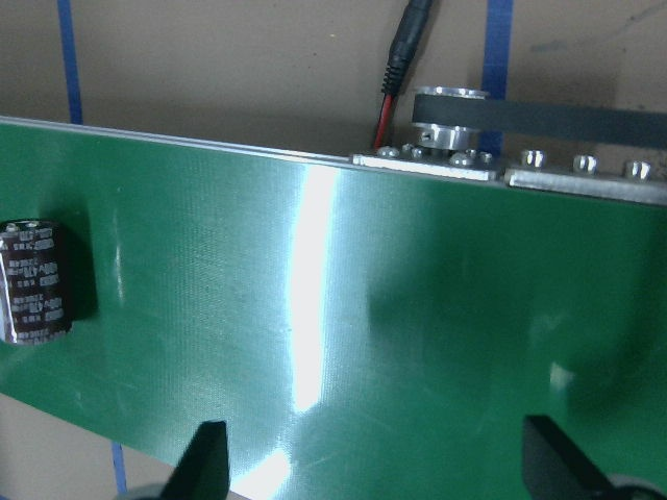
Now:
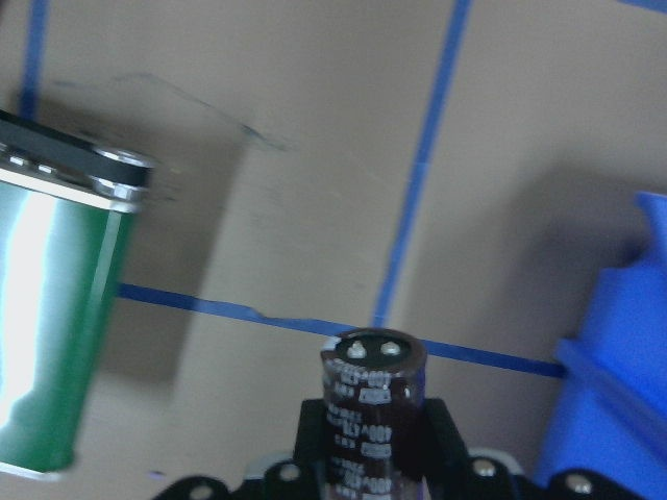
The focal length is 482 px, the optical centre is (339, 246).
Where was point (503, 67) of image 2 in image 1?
out of view
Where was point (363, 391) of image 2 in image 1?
moved
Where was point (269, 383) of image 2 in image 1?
out of view
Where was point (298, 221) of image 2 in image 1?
out of view
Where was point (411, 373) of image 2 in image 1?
moved
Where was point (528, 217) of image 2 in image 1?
out of view
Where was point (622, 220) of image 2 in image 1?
out of view
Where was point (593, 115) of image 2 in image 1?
out of view
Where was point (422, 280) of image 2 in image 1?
out of view
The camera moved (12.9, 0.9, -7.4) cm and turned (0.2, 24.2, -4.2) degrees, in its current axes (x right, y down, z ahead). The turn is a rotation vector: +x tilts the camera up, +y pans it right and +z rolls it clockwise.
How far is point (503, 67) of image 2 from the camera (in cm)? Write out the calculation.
In image 1: out of view, so can't triangulate
Estimated depth: about 28.8 cm
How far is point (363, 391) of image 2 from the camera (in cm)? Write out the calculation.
In image 1: it moved, so can't triangulate
Estimated depth: about 12.8 cm
